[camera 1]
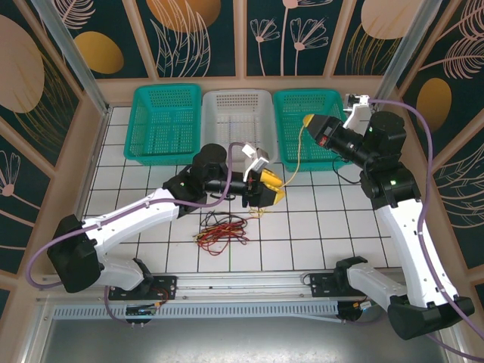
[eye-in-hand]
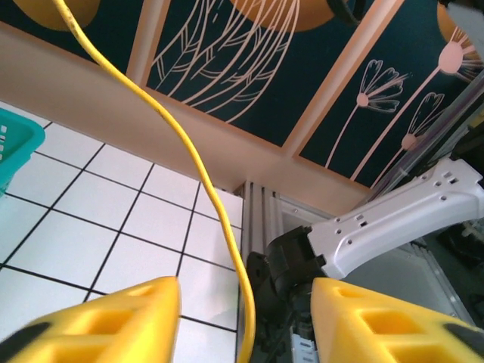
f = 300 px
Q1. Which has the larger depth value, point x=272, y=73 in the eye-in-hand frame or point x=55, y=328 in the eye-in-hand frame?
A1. point x=272, y=73 in the eye-in-hand frame

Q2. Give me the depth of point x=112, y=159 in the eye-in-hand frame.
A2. about 556 millimetres

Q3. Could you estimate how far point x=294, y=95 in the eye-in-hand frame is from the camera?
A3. about 587 millimetres

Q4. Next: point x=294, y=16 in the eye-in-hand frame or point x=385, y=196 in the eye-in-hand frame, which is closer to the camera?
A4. point x=385, y=196 in the eye-in-hand frame

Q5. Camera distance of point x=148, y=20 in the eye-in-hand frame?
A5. about 522 millimetres

